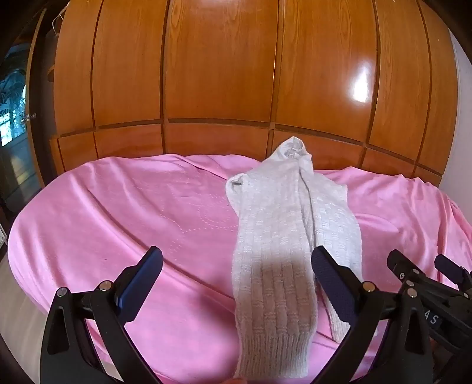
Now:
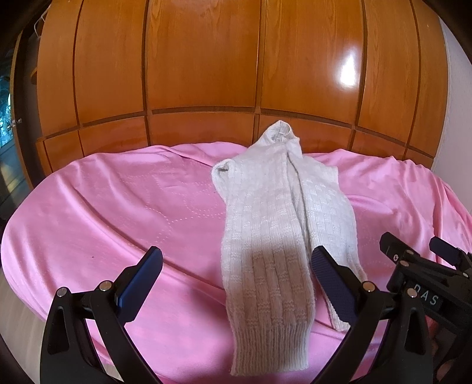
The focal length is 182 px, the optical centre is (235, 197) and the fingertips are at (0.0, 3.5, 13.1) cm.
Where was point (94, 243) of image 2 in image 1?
[107, 245]
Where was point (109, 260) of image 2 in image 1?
[121, 264]
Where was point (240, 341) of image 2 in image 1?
[245, 348]
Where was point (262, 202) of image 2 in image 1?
[274, 217]
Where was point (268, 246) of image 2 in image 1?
[278, 261]
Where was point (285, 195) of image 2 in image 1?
[296, 212]
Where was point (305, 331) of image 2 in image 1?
[307, 340]
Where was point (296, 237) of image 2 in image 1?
[304, 253]
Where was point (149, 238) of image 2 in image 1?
[162, 245]
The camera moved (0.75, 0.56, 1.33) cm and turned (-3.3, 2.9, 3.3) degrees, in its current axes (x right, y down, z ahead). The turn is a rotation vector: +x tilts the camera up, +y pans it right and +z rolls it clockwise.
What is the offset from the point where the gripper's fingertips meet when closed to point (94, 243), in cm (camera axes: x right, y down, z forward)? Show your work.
Same point in image 1: (107, 245)
Lens distortion: too large to triangulate
Depth ≈ 22.5 cm
Right of the camera ≈ -23.3 cm
Down from the camera ≈ 7.5 cm
From the fingertips = (right, down, depth) − fingertips = (-23.3, 7.5, 22.5) − (0.0, 3.5, 13.1) = (-23.3, 4.0, 9.4) cm
Is that point where the fingertips would close? no
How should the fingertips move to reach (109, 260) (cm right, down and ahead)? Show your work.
Same point in image 1: (121, 264)
Lens distortion: too large to triangulate
Depth ≈ 21.0 cm
Right of the camera ≈ -18.8 cm
Down from the camera ≈ 9.4 cm
From the fingertips = (right, down, depth) − fingertips = (-18.8, 9.4, 21.0) − (0.0, 3.5, 13.1) = (-18.8, 5.9, 7.9) cm
Is that point where the fingertips would close? no
